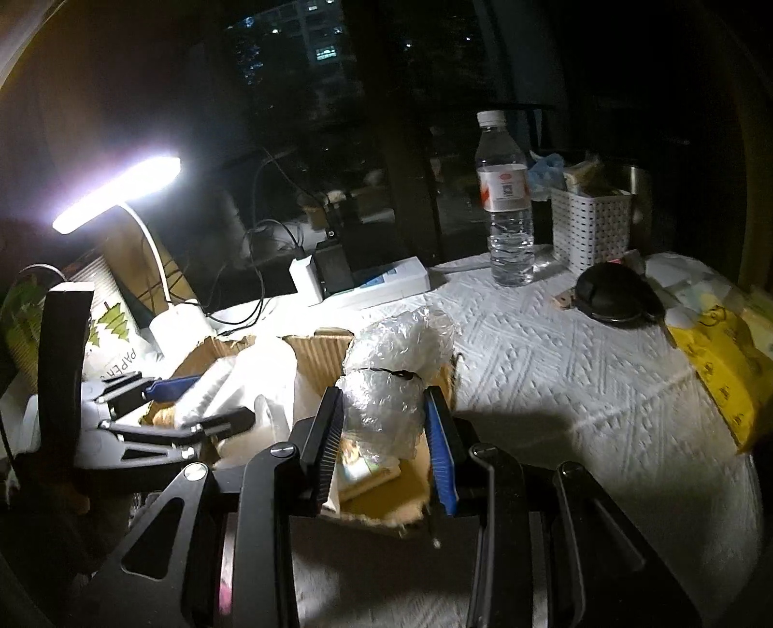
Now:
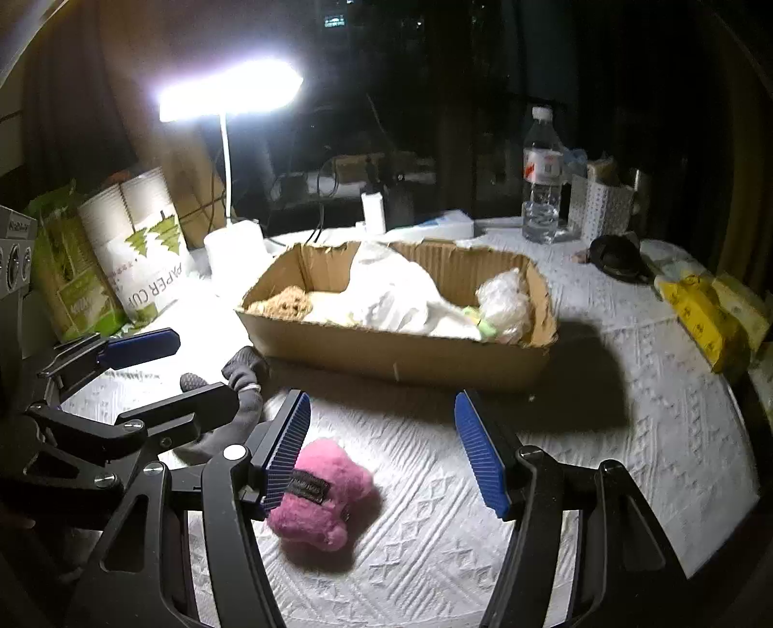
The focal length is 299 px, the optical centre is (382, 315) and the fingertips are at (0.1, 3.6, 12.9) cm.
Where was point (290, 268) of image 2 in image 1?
[202, 365]
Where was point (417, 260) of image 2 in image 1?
[314, 353]
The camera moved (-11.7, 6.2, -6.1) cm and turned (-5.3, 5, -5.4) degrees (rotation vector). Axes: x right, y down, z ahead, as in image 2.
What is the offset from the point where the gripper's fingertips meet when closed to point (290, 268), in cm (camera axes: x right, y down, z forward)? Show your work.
In image 1: (202, 365)
Lens distortion: too large to triangulate
Estimated depth ~ 32.7 cm
Right of the camera ~ -10.5 cm
Down from the camera ~ -5.4 cm
From the fingertips = (right, down, depth) - fingertips = (-10.5, -5.4, 32.7) - (0.1, 3.6, 12.9) = (-10.6, -9.0, 19.8) cm
Is that point where the fingertips would close? no
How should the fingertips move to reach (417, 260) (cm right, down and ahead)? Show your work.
In image 1: (314, 353)
Lens distortion: small
Without the rotation = (314, 353) rotated by (5.3, -5, 5.4) degrees = (284, 318)
Shift in x = 284 - 417 = -133 px
Pixels from centre = 284 - 382 = -98 px
Depth = (focal length * move right - pixels from centre * move ahead) / shift = (299 * (-11.7) - (-98) * (-6.1)) / (-133) = (-3498.3 - 597.8) / (-133) = -4096.1 / (-133) = 30.8 cm
Right of the camera = (x - centre x) * depth / focal length = (417 - 382) * 30.8 / 299 = 3.6 cm
Down from the camera = (y - centre y) * depth / focal length = (260 - 315) * 30.8 / 299 = -5.7 cm
From the fingertips = (right, down, depth) - fingertips = (3.6, -5.7, 30.8) - (0.1, 3.6, 12.9) = (3.5, -9.3, 17.9) cm
Is that point where the fingertips would close? no
